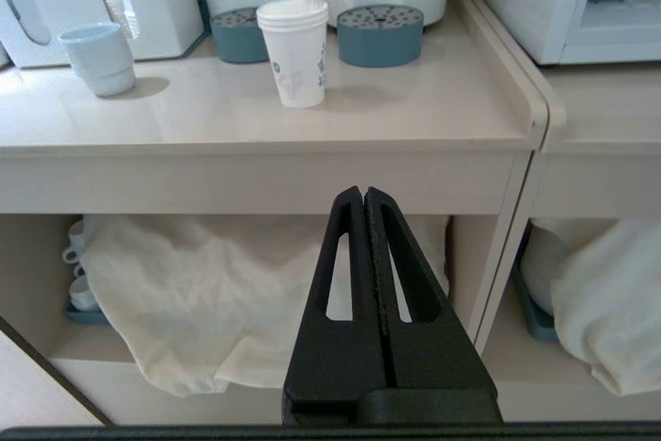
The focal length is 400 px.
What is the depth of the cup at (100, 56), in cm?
53.3
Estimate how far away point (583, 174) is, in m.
0.403
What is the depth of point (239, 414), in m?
0.885
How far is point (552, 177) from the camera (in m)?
0.412
